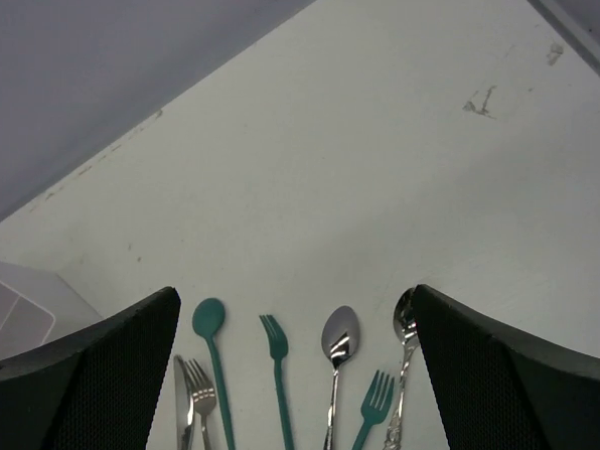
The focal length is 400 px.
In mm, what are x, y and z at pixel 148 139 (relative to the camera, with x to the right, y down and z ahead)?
(-219, -123, 573)

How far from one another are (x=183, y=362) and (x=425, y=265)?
0.931 ft

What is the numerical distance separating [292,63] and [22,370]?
49.7 centimetres

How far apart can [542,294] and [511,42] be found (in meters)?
0.254

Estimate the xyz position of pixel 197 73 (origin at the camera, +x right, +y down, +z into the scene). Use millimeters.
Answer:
(-149, -219, 580)

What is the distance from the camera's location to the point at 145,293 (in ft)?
1.617

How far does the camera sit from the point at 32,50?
490 millimetres

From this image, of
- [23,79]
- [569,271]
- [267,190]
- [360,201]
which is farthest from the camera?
[23,79]

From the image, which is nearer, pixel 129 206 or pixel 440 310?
pixel 440 310

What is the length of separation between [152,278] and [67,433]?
443 millimetres

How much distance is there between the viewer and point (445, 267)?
0.362 m

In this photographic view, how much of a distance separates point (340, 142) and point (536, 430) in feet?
1.299

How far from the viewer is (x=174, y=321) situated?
142 millimetres

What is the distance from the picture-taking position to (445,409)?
0.115 metres

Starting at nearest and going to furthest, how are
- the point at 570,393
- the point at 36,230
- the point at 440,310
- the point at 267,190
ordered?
the point at 570,393 < the point at 440,310 < the point at 267,190 < the point at 36,230

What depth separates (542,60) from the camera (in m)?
0.384

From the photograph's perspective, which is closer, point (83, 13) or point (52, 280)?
point (83, 13)

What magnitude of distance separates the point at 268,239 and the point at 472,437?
35.9 centimetres

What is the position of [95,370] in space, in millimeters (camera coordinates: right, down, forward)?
(-45, 32, 86)

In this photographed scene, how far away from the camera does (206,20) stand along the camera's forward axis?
54.0cm

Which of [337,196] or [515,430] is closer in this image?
[515,430]

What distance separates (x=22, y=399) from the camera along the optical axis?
6.4 centimetres

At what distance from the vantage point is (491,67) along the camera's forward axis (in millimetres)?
402
